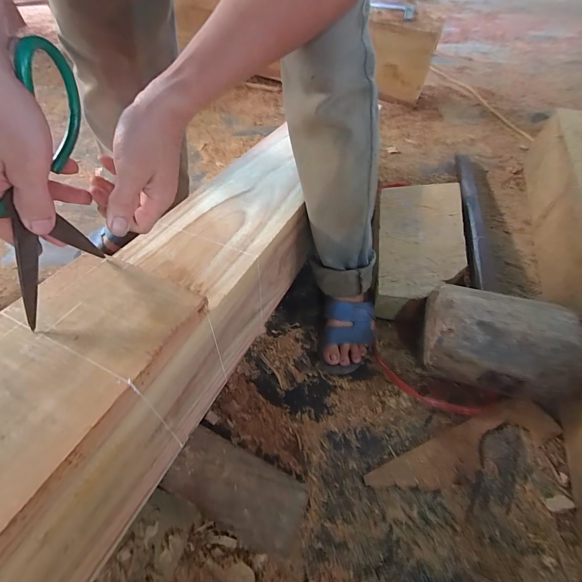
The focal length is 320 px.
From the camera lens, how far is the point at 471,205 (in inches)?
30.30

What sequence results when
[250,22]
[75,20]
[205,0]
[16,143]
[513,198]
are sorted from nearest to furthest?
[16,143] < [250,22] < [75,20] < [513,198] < [205,0]

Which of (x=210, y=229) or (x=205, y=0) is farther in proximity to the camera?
(x=205, y=0)

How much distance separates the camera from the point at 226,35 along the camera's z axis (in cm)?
28.8

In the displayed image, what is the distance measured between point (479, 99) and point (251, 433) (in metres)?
1.446

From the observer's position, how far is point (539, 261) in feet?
2.369

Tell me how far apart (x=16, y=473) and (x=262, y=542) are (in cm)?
26.9

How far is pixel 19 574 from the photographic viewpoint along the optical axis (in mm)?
247

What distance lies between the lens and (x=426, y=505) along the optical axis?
46.5 cm

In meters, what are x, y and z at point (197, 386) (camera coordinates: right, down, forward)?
(-0.123, 0.125, 0.419)

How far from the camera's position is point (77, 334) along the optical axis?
0.328m

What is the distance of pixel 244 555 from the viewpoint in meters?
0.437

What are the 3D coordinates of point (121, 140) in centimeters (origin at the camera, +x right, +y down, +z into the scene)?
(-15.2, -13.5, 28.6)

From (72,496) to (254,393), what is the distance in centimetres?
32.7

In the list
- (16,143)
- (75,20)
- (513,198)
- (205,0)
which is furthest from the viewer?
(205,0)

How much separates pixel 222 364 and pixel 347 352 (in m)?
0.244

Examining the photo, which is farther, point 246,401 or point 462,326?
point 246,401

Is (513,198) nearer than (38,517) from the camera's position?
No

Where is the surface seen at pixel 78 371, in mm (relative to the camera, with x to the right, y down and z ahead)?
(-200, 75, 300)

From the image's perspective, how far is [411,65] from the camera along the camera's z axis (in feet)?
3.678

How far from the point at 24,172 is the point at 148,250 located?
0.223 meters

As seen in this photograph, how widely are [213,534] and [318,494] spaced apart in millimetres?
159

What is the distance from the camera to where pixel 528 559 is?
1.384 feet
